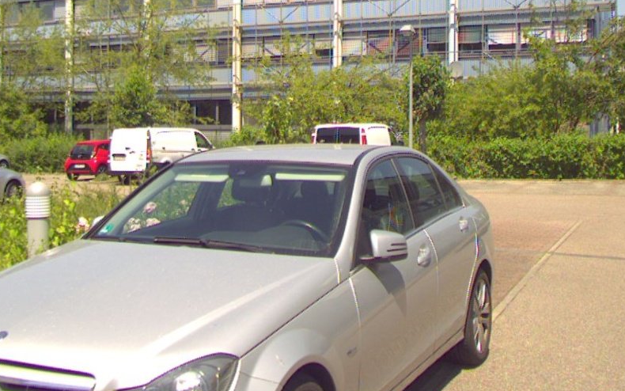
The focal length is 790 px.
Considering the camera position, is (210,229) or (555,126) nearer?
(210,229)

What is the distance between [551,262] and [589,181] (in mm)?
15375

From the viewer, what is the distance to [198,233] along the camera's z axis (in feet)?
16.7

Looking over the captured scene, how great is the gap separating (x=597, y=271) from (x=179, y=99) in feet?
98.4

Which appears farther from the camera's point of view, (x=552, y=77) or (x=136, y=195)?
(x=552, y=77)

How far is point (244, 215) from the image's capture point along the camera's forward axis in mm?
5056

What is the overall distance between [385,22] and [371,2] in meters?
1.29

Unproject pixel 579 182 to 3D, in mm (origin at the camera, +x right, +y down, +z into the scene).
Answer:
(7625, -400, 23397)

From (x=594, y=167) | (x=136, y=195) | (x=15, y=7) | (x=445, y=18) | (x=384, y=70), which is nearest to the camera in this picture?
(x=136, y=195)

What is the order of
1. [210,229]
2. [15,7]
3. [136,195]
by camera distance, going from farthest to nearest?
[15,7]
[210,229]
[136,195]

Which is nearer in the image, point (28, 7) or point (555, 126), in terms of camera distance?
point (555, 126)

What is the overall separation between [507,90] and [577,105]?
2.27m

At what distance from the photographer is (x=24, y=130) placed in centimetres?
3788

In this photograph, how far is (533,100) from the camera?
2718 centimetres

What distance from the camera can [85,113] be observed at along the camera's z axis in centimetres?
3948

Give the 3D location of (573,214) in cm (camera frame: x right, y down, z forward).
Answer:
(505, 32, 1592)

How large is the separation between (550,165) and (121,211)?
77.0 feet

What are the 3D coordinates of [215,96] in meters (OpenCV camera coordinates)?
(-5.50, -5.43, 43.89)

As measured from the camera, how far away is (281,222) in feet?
19.3

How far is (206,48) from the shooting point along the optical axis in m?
44.0

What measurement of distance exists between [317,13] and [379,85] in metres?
10.4

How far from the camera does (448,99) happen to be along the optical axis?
24110 mm

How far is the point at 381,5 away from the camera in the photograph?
39365mm
